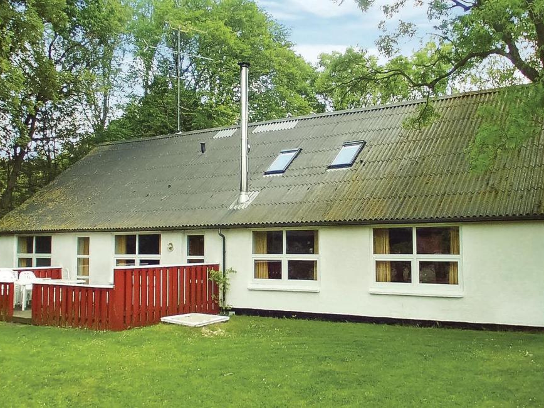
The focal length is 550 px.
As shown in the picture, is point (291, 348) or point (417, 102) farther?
point (417, 102)

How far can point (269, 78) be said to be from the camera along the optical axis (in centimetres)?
3406

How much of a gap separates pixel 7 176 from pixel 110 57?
8.82m

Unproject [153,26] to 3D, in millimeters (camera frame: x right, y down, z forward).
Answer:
(-7438, -11166, 34656)

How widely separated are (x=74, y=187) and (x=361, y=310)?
13365mm

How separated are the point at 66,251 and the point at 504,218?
13.4 meters

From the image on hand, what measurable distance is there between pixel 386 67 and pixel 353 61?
815 mm

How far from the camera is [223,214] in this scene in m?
15.2

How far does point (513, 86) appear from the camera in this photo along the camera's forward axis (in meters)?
10.0

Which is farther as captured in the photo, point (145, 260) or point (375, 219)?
point (145, 260)

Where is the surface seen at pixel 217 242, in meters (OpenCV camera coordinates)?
(-1.49, 1.04, 14.96)

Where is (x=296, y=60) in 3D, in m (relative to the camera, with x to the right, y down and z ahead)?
(1.58, -9.37, 35.94)

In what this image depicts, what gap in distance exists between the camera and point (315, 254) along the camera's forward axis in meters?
13.6

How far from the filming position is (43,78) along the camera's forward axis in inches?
966

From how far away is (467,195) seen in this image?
39.8ft

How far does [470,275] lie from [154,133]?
939 inches

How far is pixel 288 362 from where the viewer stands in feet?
28.2

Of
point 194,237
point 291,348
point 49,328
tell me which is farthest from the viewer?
point 194,237

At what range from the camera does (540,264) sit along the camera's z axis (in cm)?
1096

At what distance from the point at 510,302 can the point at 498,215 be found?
71.2 inches

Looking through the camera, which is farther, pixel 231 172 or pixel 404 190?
pixel 231 172

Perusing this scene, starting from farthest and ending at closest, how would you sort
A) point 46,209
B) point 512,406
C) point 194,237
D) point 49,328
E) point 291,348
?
point 46,209 > point 194,237 > point 49,328 > point 291,348 > point 512,406

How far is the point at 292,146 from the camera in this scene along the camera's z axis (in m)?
17.5
